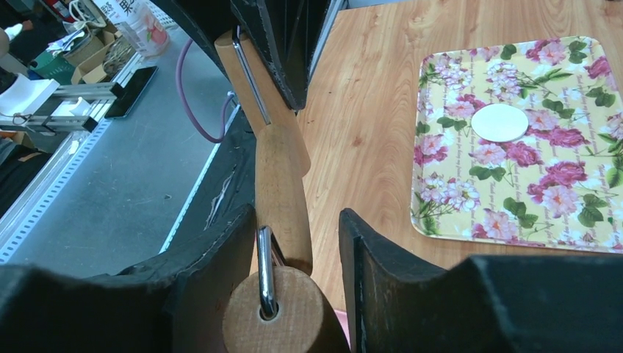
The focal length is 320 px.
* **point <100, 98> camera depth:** 783 millimetres.
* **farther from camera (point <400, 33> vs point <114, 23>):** Point <114, 23>.
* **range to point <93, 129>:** 723 millimetres.
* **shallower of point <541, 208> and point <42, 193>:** Point <541, 208>.
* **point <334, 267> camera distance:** 365 millimetres.
